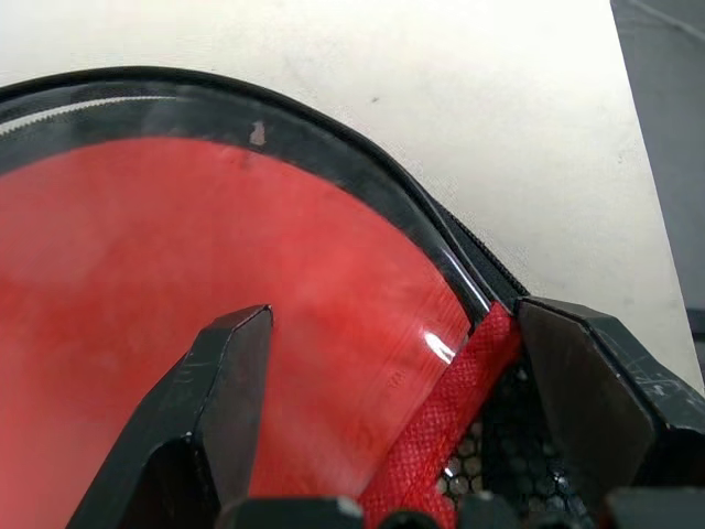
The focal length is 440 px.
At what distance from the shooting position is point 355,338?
108mm

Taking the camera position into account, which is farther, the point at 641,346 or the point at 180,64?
the point at 180,64

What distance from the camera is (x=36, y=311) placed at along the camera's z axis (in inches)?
4.21

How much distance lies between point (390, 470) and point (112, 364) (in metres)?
0.069

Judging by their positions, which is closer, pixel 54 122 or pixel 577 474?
pixel 577 474

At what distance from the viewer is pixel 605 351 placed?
70 millimetres

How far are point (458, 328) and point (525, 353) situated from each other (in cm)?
1.6

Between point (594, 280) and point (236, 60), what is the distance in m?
0.143

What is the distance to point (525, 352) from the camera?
102 mm

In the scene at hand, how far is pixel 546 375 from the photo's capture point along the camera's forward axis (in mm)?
91

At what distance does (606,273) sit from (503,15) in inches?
4.35

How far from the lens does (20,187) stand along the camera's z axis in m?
0.121

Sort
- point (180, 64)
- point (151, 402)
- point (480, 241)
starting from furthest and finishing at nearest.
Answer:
1. point (180, 64)
2. point (480, 241)
3. point (151, 402)

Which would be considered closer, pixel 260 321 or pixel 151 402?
pixel 151 402

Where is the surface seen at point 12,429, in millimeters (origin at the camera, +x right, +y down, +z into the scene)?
(-76, 36, 95)

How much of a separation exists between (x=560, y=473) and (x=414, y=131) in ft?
0.350

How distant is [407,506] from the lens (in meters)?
0.089

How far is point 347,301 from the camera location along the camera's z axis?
11.2 centimetres

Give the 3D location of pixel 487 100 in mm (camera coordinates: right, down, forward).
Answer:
(47, -58, 149)

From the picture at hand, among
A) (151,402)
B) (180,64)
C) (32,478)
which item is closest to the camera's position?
(151,402)

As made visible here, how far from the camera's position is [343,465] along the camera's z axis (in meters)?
0.095

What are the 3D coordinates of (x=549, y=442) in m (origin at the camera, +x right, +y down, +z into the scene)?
(0.043, 0.038, 0.093)

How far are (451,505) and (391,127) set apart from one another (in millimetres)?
112
